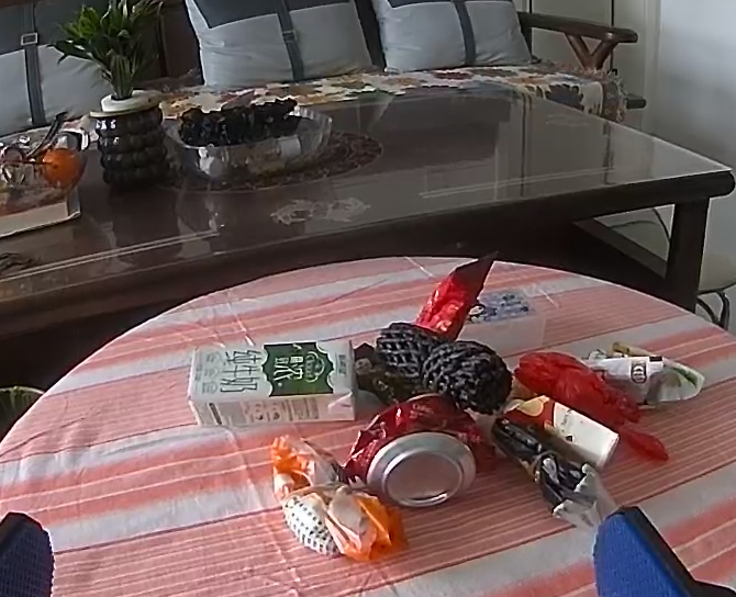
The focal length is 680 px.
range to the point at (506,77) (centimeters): 204.7
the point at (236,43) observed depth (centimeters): 197.7
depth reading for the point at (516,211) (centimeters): 82.0
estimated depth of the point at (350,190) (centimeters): 87.3
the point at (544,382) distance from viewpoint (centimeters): 46.4
